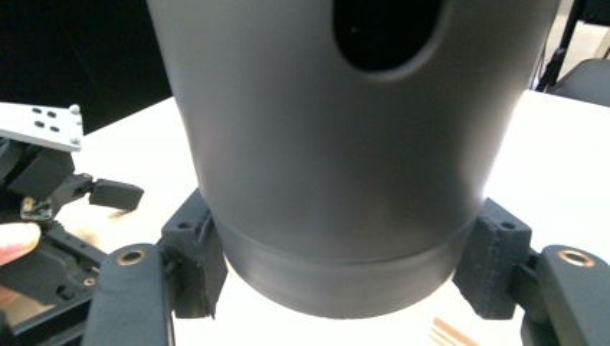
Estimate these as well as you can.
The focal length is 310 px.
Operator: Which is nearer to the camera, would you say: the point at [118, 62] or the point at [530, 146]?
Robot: point at [530, 146]
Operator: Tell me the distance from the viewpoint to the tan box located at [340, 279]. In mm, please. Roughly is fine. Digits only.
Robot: No tan box visible.
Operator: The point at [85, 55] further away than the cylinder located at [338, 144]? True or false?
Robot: True.
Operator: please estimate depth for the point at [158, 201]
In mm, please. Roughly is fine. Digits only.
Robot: 306
